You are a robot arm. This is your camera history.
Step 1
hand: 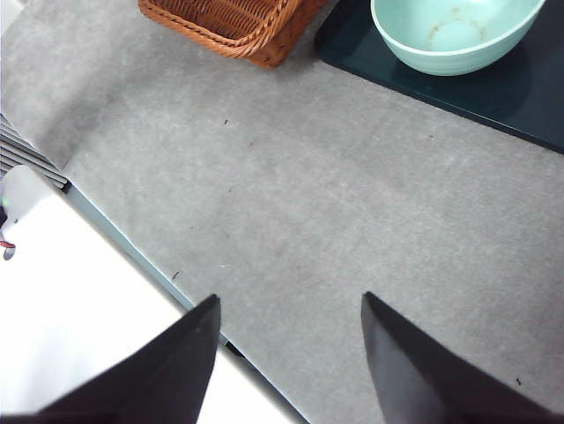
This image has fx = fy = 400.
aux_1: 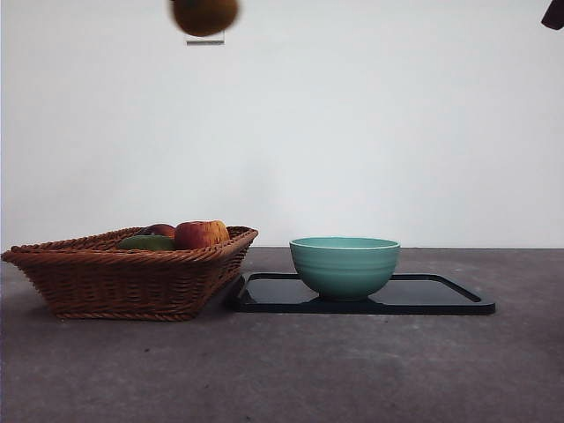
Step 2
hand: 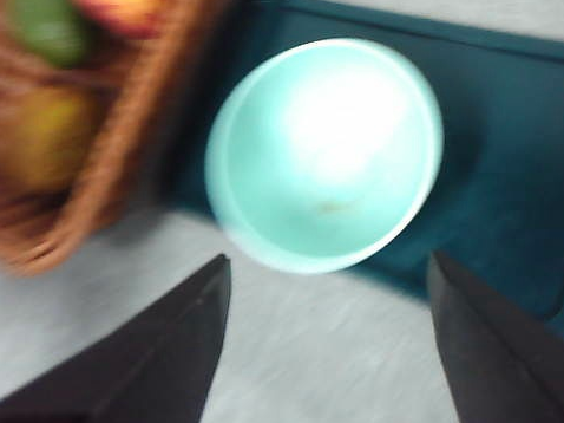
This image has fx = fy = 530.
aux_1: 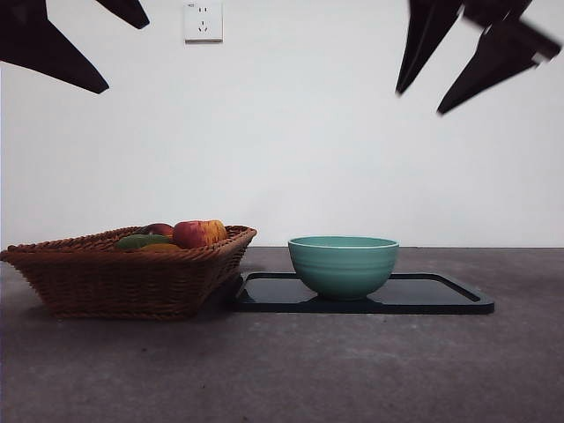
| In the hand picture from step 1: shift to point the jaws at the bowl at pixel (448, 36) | 0.133 m right, 0.088 m up. |
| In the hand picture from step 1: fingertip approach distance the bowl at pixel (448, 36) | 0.260 m. |
